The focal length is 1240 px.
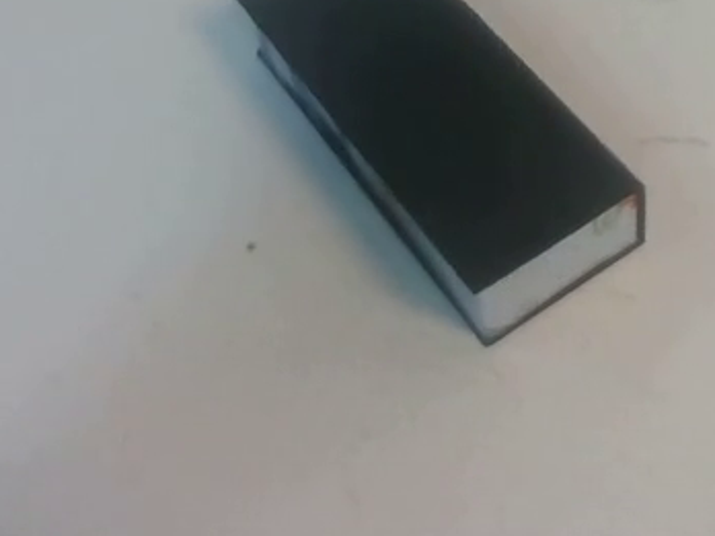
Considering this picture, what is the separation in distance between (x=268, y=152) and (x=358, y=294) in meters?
0.085

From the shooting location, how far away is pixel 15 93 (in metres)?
0.565

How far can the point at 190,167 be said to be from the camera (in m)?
0.521

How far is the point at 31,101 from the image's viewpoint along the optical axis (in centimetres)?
56.0

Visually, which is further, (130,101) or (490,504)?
(130,101)

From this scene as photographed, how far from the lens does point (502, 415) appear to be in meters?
0.431

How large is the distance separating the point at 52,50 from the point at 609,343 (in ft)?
0.970

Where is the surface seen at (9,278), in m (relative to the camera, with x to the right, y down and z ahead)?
(-0.140, 0.004, 0.506)

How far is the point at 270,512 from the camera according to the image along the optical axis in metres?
0.428

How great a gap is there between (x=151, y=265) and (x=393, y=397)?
0.388 ft

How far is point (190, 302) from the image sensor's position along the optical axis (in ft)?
1.577

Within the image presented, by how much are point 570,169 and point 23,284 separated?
0.737ft

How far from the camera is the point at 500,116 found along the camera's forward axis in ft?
1.440

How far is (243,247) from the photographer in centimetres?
49.0

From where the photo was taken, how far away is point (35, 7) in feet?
1.942

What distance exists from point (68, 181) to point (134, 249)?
0.053 meters

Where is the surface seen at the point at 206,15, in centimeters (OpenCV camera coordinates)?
(-6.9, -11.5, 56.6)

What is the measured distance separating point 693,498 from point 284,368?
149 millimetres

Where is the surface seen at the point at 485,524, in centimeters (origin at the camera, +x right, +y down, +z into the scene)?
(4.2, 8.4, 41.2)
